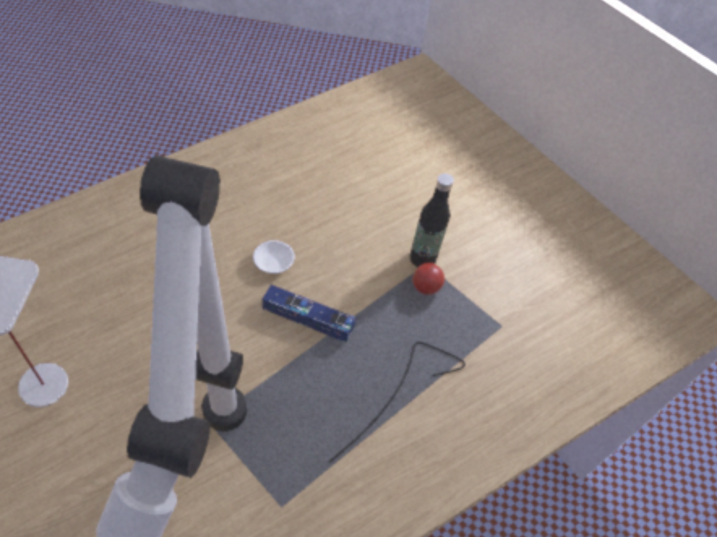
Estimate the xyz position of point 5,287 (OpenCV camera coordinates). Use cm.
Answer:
(-54.5, 2.6, 95.4)

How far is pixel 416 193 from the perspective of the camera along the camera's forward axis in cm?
159.8

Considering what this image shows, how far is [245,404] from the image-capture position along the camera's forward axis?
1.170m

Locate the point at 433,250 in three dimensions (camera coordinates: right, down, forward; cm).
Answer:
(15.3, -3.4, 141.4)

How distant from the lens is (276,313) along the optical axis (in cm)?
133.8

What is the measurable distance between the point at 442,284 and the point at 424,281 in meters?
0.040

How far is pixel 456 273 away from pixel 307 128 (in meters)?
0.559

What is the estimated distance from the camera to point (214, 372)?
102.1 centimetres

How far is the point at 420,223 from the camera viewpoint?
137.2 cm

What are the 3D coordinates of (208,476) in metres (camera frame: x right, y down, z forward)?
(-0.267, 0.369, 1.108)

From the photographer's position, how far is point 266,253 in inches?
56.46

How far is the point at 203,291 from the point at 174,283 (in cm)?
16.4

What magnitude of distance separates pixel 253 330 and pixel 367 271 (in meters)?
0.287

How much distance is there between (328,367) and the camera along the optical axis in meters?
1.276

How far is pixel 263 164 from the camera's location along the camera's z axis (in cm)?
161.6

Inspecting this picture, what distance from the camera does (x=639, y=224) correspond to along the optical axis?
1567 millimetres
